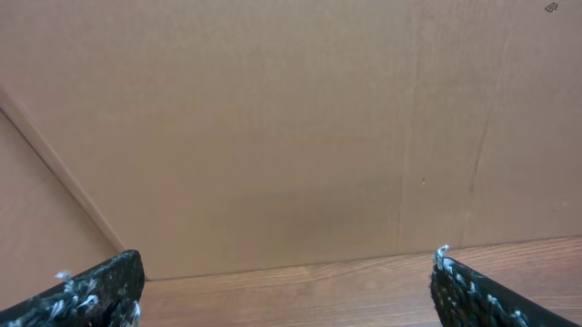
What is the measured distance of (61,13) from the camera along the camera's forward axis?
427 mm

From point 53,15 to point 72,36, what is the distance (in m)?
0.033

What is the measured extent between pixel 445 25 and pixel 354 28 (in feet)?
0.432

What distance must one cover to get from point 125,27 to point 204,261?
1.824ft

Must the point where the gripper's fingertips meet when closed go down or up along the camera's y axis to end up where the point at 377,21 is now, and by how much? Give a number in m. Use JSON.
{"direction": "up", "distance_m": 0.240}

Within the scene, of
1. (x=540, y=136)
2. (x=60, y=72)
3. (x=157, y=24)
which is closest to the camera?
(x=157, y=24)

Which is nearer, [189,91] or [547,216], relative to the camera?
[189,91]

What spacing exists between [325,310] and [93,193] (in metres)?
0.567

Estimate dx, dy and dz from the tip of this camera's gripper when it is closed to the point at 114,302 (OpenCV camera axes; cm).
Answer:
(-4.7, 0.4, -1.7)

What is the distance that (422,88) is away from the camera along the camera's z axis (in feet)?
1.582

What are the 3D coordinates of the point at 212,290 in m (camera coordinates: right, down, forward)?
(-0.203, 0.321, 0.749)

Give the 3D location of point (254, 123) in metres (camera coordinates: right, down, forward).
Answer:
(-0.067, -0.073, 0.525)

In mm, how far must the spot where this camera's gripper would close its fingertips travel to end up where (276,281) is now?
691

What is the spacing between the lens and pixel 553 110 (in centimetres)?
49.9

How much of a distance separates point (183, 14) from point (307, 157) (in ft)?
1.017

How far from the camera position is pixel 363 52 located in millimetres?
450

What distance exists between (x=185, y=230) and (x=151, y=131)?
26.4 cm

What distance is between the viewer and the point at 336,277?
2.340 ft

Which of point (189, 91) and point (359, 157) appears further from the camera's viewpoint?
point (359, 157)

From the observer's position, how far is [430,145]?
54.5cm

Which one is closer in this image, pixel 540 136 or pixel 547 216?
pixel 540 136

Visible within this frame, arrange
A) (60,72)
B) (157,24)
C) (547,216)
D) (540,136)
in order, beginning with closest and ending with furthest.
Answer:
(157,24), (60,72), (540,136), (547,216)

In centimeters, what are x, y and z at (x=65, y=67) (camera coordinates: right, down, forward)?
(-36.7, -15.6, 47.4)

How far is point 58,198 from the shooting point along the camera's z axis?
0.665 meters

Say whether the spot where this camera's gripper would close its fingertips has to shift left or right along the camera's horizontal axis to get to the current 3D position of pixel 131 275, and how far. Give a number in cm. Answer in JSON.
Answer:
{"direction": "left", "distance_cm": 4.7}

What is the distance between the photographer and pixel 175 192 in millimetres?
624

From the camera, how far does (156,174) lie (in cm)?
59.9
